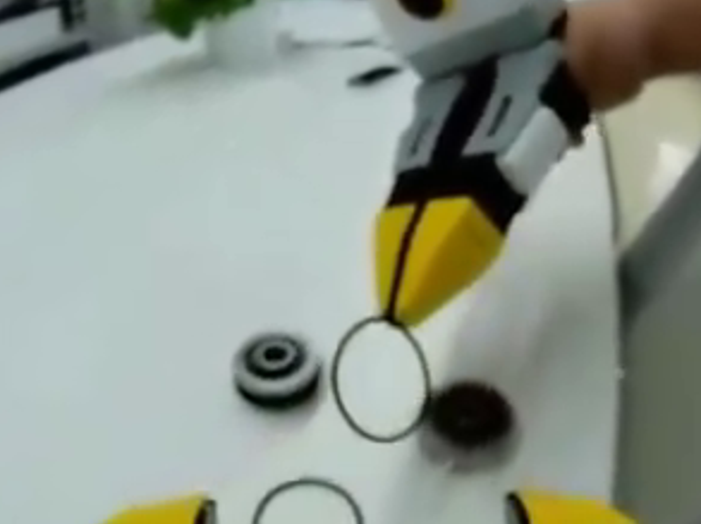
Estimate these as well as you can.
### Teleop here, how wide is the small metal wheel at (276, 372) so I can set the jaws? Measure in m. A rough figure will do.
Close to 0.04 m.

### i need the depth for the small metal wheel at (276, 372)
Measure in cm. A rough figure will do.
Approximately 23 cm.

